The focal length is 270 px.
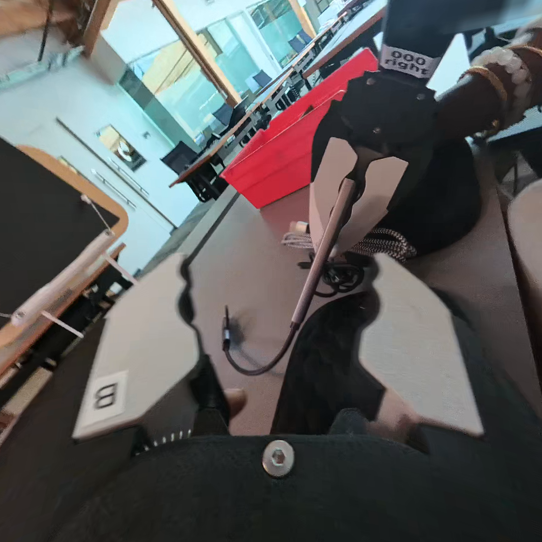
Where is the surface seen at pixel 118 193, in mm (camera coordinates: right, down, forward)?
(-2599, -1334, 4790)

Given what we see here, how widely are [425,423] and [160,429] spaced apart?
59mm

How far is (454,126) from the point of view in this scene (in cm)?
25.0

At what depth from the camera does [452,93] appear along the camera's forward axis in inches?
9.57

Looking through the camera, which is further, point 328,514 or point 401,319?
point 401,319

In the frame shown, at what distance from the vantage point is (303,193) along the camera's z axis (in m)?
0.492

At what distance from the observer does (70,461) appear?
54mm

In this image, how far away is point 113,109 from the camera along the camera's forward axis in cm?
499.1

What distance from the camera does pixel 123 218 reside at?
0.581 m

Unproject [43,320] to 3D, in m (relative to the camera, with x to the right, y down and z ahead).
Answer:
(-1.159, 0.253, 1.438)

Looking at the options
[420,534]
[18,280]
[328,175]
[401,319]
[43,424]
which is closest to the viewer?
[420,534]

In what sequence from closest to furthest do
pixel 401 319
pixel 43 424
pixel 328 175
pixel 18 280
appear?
pixel 43 424 → pixel 401 319 → pixel 328 175 → pixel 18 280

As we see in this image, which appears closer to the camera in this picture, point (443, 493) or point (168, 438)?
point (443, 493)

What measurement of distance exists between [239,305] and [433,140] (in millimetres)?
272

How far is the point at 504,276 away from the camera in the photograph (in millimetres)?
167

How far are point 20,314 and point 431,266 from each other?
0.571 m

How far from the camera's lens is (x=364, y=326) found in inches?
7.40

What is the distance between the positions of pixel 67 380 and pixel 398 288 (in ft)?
0.336

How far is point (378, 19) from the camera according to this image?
1.348 m

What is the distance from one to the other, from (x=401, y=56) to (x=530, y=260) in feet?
0.528

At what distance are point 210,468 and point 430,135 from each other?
0.808 feet

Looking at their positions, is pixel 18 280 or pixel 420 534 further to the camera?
pixel 18 280

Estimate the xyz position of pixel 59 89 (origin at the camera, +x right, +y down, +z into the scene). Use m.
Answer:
(-3.317, -2.870, 4.440)
